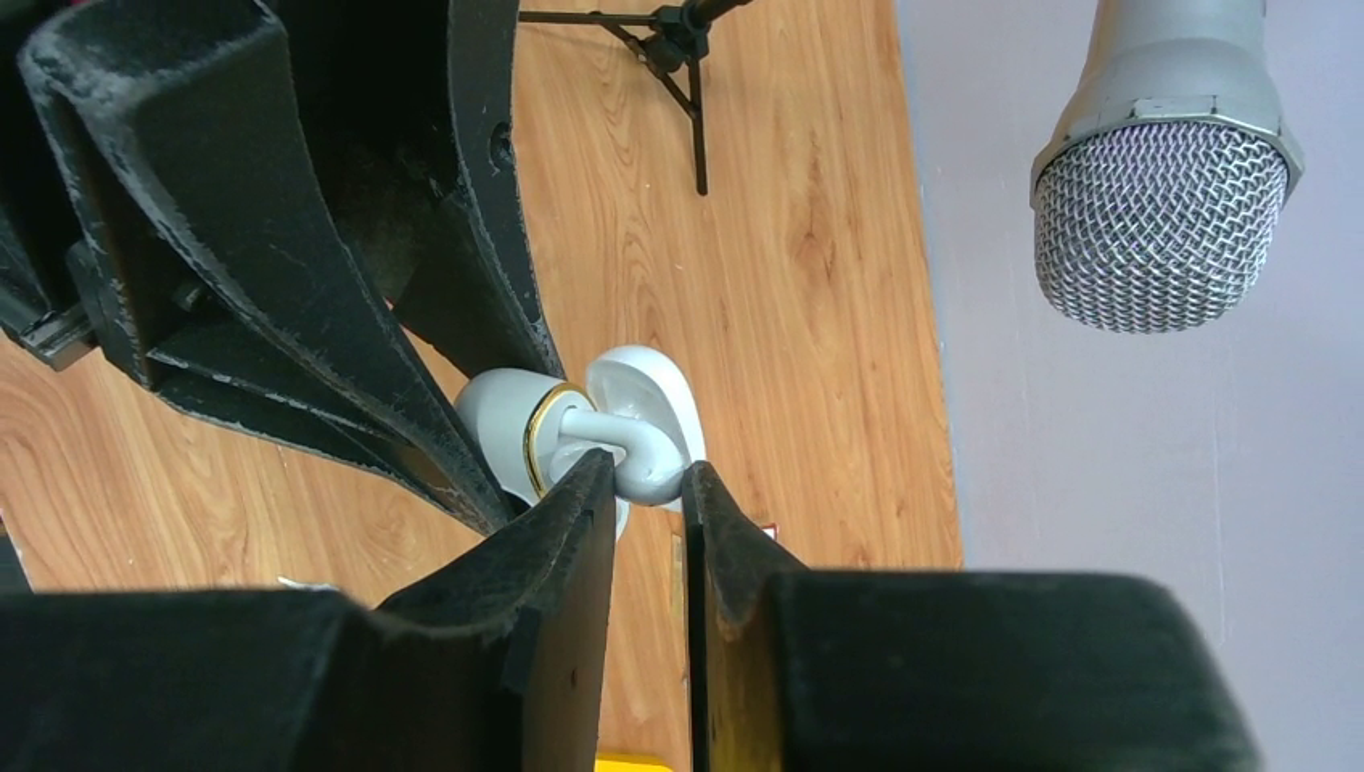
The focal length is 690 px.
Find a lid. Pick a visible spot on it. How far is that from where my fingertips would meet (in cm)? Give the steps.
Where the fingertips would meet: pixel (647, 466), depth ≈ 14.9 cm
Lid: pixel (637, 381), depth ≈ 14.5 cm
Forward = object depth − fingertip depth = 14.5 − 14.9 = -0.4 cm
Right of the fingertips ≈ -0.2 cm
Down from the fingertips ≈ -1.8 cm
Total distance = √(forward² + right² + down²) = √((-0.4)² + (-0.2)² + (-1.8)²) = 1.9 cm
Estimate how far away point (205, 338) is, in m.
0.124
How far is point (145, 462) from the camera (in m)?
0.355
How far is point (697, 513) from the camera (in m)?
0.106
